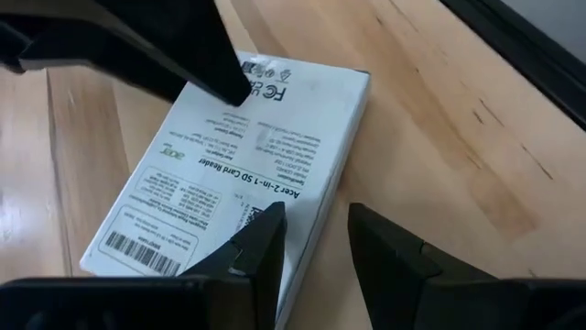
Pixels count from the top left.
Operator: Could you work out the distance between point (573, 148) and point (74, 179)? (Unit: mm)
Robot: Estimated: 207 millimetres.
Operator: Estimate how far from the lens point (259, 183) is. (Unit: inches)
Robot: Depth: 4.0 inches.
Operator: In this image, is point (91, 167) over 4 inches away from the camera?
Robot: Yes.
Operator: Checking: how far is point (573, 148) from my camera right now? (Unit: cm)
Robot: It's about 10.0 centimetres away.
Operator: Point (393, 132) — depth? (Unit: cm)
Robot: Around 11.6 centimetres.
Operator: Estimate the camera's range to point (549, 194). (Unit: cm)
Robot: 9.6 centimetres or so.
